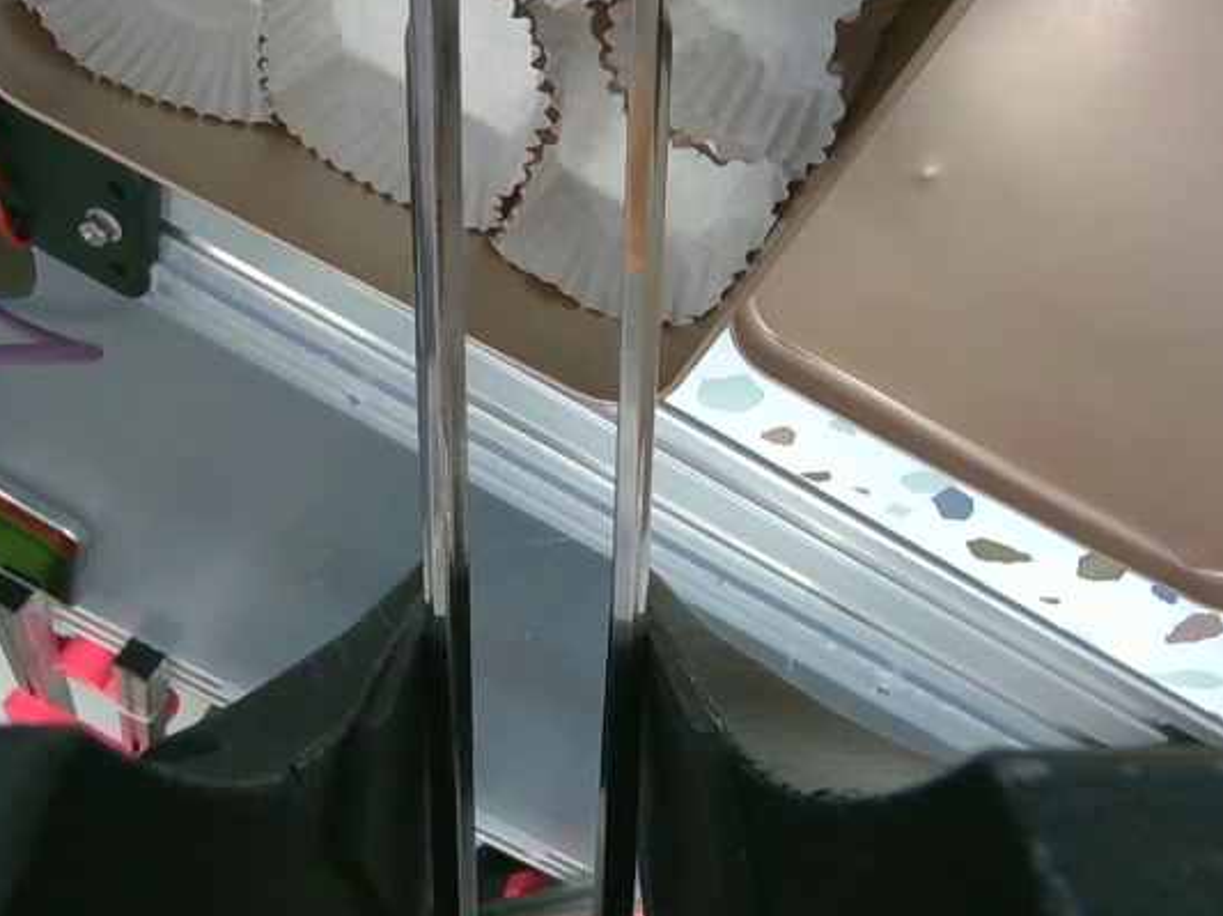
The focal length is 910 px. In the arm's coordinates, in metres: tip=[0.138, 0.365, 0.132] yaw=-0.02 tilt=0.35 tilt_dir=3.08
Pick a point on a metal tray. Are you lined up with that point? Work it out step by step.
Metal tray: pixel (1017, 290)
Where the gripper would land: (689, 237)
Error right in the picture ≈ 0.077 m
Error up in the picture ≈ -0.011 m
Picture right, in the arm's axes = (cos(yaw), sin(yaw)) = (cos(-0.02), sin(-0.02)) = (1.000, -0.020)
Picture up, in the arm's axes = (-sin(yaw), cos(yaw)) = (0.020, 1.000)
Move = error right × picture right + error up × picture up = 0.077 × (1.000, -0.020) + (-0.011) × (0.020, 1.000) = (0.077, -0.013) m
Target = tip + move = (0.138, 0.365) + (0.077, -0.013) = (0.215, 0.352) m
Length of the move = √(0.077² + (-0.013)²) = 0.078 m
Lined up (within 0.02 m)? 0.078 ≥ 0.02, so no
